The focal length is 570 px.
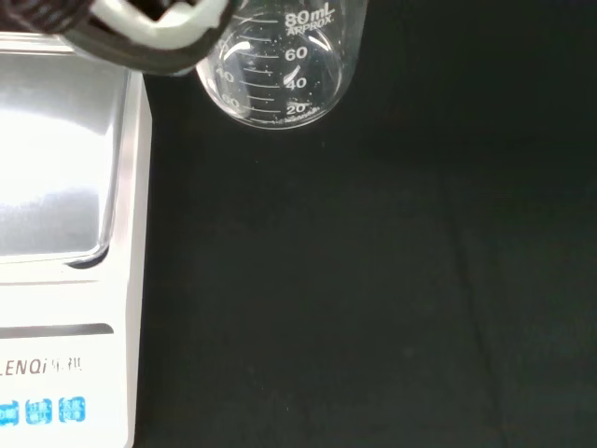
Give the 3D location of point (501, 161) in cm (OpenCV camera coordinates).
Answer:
(14.4, -4.6, 41.4)

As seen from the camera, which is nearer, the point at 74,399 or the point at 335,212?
the point at 74,399

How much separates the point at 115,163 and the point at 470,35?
0.30 m

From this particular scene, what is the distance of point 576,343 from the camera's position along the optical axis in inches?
14.55

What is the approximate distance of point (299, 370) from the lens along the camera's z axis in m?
0.34

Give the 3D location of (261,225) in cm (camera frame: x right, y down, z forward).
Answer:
(-2.6, 0.0, 37.5)

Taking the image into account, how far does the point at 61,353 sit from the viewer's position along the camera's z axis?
0.29m

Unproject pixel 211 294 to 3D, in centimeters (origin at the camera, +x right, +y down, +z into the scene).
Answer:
(-5.6, 4.3, 35.4)

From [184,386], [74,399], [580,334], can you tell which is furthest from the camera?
[580,334]

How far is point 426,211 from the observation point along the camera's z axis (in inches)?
15.47

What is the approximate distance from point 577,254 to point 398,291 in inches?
5.12

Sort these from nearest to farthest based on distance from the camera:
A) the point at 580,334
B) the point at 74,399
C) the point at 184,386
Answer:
the point at 74,399, the point at 184,386, the point at 580,334

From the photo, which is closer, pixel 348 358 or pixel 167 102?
pixel 348 358

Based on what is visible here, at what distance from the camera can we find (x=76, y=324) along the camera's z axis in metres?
0.29

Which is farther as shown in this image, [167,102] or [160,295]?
[167,102]

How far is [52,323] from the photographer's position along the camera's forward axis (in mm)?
294

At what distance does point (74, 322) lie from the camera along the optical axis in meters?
0.29

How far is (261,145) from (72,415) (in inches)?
8.10

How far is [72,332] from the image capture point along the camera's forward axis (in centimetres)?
29.4

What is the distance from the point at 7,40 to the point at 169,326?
0.668 feet

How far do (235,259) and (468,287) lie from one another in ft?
0.51

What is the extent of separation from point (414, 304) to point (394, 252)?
3.7cm

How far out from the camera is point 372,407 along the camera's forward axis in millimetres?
341
